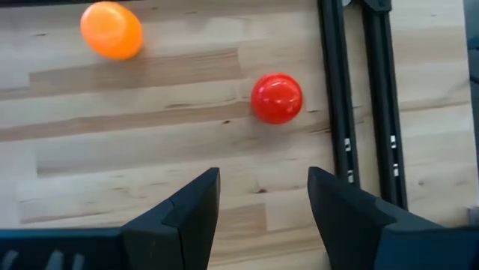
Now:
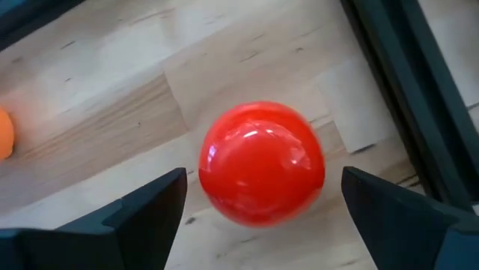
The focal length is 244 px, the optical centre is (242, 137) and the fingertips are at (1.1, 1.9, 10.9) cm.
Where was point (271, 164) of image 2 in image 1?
[286, 96]
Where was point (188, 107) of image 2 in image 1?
[244, 67]
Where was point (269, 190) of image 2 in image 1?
[282, 105]
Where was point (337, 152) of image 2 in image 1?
[303, 109]
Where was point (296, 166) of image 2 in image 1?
[294, 100]
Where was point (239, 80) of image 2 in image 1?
[271, 64]
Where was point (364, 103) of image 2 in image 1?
[319, 92]
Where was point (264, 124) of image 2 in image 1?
[287, 81]
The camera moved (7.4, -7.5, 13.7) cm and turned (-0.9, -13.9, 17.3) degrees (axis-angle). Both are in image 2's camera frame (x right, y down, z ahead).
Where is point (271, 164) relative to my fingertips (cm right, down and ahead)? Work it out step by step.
Match in image 1: (286, 96)
Lens distortion: small
Corrected for the turn = (286, 96) rotated by (0.9, 13.9, -17.3) degrees = (334, 68)
Parallax in y = 68 − 164 = -96 px
Pixels from centre = 68 − 137 = -69 px
Depth = (focal length × move down − pixels from centre × move ahead) / parallax = (244 × (-7.5) − (-69) × 13.7) / (-96) = (-1830 − (-945.3)) / (-96) = -884.7 / (-96) = 9.2 cm
Right of the camera = (x − centre x) × depth / focal length = (271 − 242) × 9.2 / 244 = 1.1 cm
Down from the camera = (y − centre y) × depth / focal length = (164 − 137) × 9.2 / 244 = 1.0 cm
From the fingertips = (right, down, depth) − fingertips = (1.1, 1.0, 9.2) − (1.1, 1.9, 10.9) = (0.0, -0.9, -1.7) cm
Between the fingers? maybe
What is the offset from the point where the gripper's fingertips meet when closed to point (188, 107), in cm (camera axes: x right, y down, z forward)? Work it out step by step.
Match in image 1: (244, 67)
Lens distortion: small
Corrected for the turn = (244, 67) rotated by (0.9, 13.9, -17.3) degrees = (281, 55)
Parallax in x = 281 − 188 = 93 px
Pixels from centre = 281 − 242 = 39 px
Depth = (focal length × move right − pixels from centre × move ahead) / parallax = (244 × 7.4 − 39 × 13.7) / 93 = (1805.6 − 534.3) / 93 = 1271.3 / 93 = 13.7 cm
Right of the camera = (x − centre x) × depth / focal length = (188 − 242) × 13.7 / 244 = -3.0 cm
Down from the camera = (y − centre y) × depth / focal length = (107 − 137) × 13.7 / 244 = -1.7 cm
From the fingertips = (right, down, depth) − fingertips = (-3.0, -1.7, 13.7) − (1.1, 1.9, 10.9) = (-4.1, -3.6, 2.8) cm
Between the fingers? no
